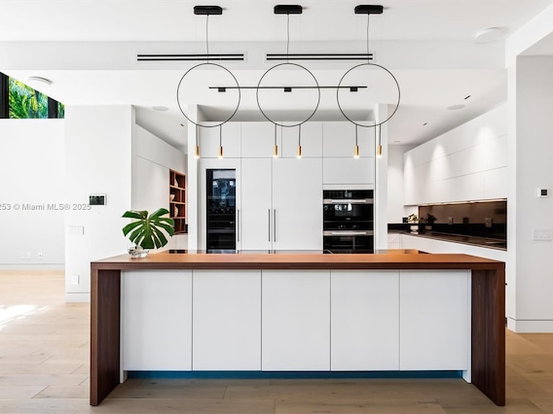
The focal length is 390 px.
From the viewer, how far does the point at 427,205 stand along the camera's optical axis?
7504mm

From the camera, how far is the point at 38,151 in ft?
25.7

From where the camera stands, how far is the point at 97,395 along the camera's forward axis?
8.21 feet

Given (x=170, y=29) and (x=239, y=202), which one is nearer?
(x=170, y=29)

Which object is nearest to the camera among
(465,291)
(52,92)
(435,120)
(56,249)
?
(465,291)

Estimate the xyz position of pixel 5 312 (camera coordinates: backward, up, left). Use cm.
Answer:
(-479, -128, 329)

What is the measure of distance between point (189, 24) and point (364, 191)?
2.98 metres

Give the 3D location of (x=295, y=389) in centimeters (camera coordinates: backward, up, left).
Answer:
(-273, -126, -13)

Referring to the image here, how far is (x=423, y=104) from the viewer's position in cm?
517

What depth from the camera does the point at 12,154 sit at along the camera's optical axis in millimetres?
7810

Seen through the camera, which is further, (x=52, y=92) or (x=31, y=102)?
(x=31, y=102)

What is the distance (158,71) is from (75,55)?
2.80 ft

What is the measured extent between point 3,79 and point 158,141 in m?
4.33

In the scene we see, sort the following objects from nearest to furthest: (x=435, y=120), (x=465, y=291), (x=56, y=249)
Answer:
(x=465, y=291), (x=435, y=120), (x=56, y=249)

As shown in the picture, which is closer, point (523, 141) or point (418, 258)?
point (418, 258)

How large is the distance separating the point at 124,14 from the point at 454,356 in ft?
12.6

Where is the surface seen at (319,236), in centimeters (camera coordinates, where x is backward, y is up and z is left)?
(-533, -40, -59)

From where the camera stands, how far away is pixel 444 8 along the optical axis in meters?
3.35

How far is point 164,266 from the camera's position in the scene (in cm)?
263

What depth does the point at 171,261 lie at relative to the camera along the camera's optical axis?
8.64 ft

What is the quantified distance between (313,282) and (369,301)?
415 millimetres

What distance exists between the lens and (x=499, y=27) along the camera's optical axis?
12.2ft

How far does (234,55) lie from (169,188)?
13.2ft
